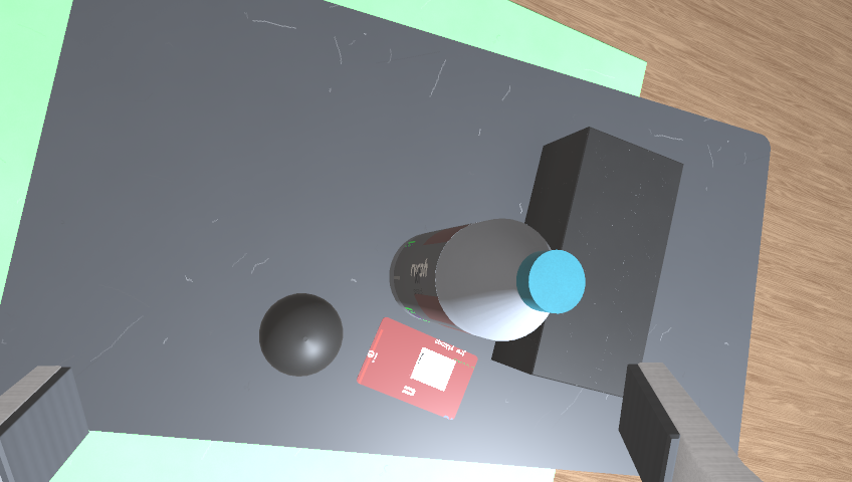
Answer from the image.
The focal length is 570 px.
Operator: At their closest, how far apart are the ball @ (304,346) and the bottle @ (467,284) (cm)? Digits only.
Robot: 4.7
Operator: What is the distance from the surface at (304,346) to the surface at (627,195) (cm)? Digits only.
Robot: 25.8
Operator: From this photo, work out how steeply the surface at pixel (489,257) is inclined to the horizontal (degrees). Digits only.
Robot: 61
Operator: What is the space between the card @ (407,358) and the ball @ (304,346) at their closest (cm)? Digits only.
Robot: 3.4
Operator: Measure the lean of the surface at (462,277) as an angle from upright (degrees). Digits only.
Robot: 29
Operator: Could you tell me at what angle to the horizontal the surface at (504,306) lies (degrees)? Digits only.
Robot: 61
